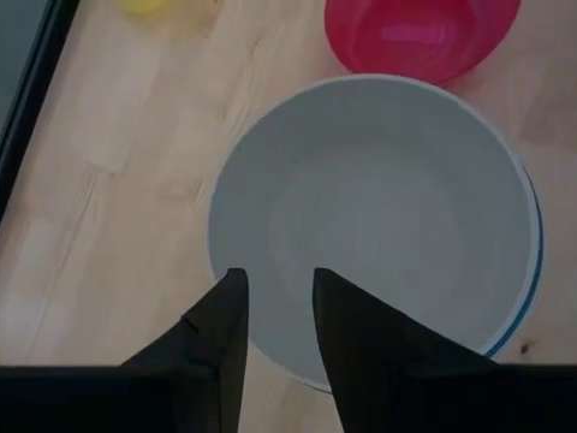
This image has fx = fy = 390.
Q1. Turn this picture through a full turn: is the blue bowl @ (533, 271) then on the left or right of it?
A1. right

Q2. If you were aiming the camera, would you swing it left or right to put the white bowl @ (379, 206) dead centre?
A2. right

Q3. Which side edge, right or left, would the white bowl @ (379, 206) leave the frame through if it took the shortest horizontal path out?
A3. right

